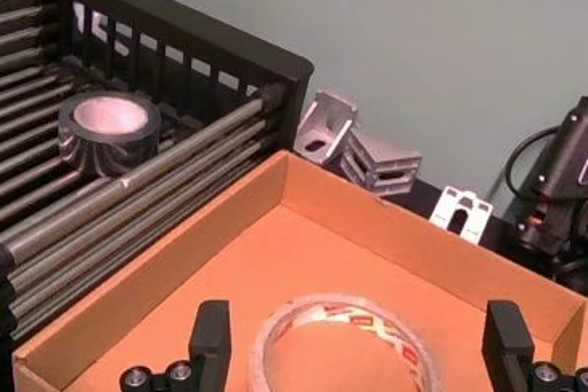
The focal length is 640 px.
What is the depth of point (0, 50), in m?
0.431
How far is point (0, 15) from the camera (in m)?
0.418
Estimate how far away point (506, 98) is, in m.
0.434
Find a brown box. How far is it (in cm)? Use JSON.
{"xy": [291, 233], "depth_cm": 38.9}
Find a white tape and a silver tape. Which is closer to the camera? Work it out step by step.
White tape: pixel (317, 309), depth ≈ 33.0 cm
Silver tape: pixel (110, 129), depth ≈ 39.9 cm
Comparison: 33.0 < 39.9
Answer: white tape
